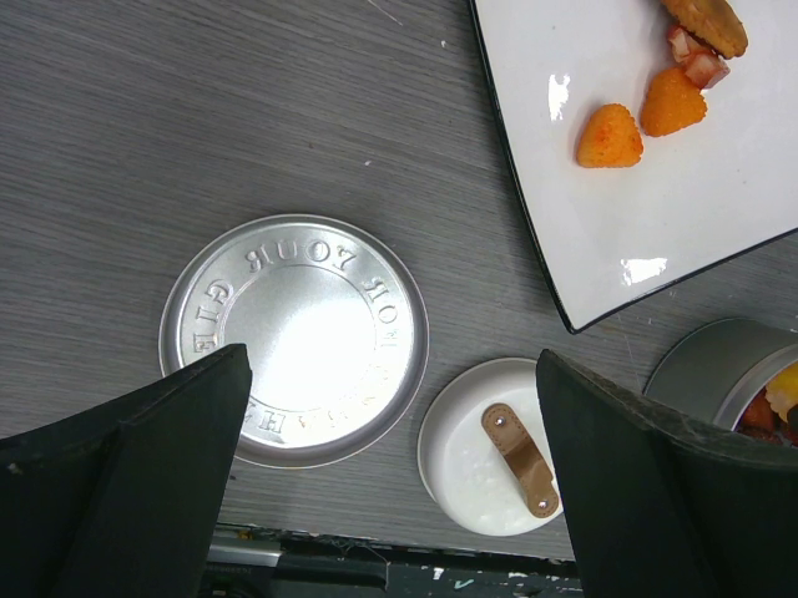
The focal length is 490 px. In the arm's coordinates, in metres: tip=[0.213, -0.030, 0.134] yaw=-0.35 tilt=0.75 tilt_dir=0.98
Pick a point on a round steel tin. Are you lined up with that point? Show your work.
Round steel tin: pixel (322, 304)
Going straight down, the gripper lands at: (344, 298)
Error right in the picture ≈ -0.012 m
Error up in the picture ≈ -0.003 m
Picture right, in the arm's axes = (cos(yaw), sin(yaw)) = (cos(-0.35), sin(-0.35)) = (0.939, -0.343)
Picture up, in the arm's axes = (-sin(yaw), cos(yaw)) = (0.343, 0.939)
Move = error right × picture right + error up × picture up = -0.012 × (0.939, -0.343) + (-0.003) × (0.343, 0.939) = (-0.012, 0.001) m
Target = tip + move = (0.213, -0.030) + (-0.012, 0.001) = (0.201, -0.029) m
Distance to move = √((-0.012)² + 0.001²) = 0.012 m
Lined up (within 0.02 m)? 0.012 < 0.02, so yes
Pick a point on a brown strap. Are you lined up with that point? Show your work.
Brown strap: pixel (508, 435)
Going straight down, the gripper lands at: (344, 298)
Error right in the picture ≈ 0.088 m
Error up in the picture ≈ -0.075 m
Picture right, in the arm's axes = (cos(yaw), sin(yaw)) = (cos(-0.35), sin(-0.35)) = (0.939, -0.343)
Picture up, in the arm's axes = (-sin(yaw), cos(yaw)) = (0.343, 0.939)
Move = error right × picture right + error up × picture up = 0.088 × (0.939, -0.343) + (-0.075) × (0.343, 0.939) = (0.057, -0.101) m
Target = tip + move = (0.213, -0.030) + (0.057, -0.101) = (0.270, -0.131) m
Distance to move = √(0.057² + (-0.101)²) = 0.116 m
Lined up (within 0.02 m)? 0.116 ≥ 0.02, so no
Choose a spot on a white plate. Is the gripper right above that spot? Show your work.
White plate: pixel (466, 476)
Going straight down, the gripper lands at: (344, 298)
Error right in the picture ≈ 0.066 m
Error up in the picture ≈ -0.100 m
Picture right, in the arm's axes = (cos(yaw), sin(yaw)) = (cos(-0.35), sin(-0.35)) = (0.939, -0.343)
Picture up, in the arm's axes = (-sin(yaw), cos(yaw)) = (0.343, 0.939)
Move = error right × picture right + error up × picture up = 0.066 × (0.939, -0.343) + (-0.100) × (0.343, 0.939) = (0.028, -0.117) m
Target = tip + move = (0.213, -0.030) + (0.028, -0.117) = (0.241, -0.147) m
Distance to move = √(0.028² + (-0.117)²) = 0.120 m
Lined up (within 0.02 m)? 0.120 ≥ 0.02, so no
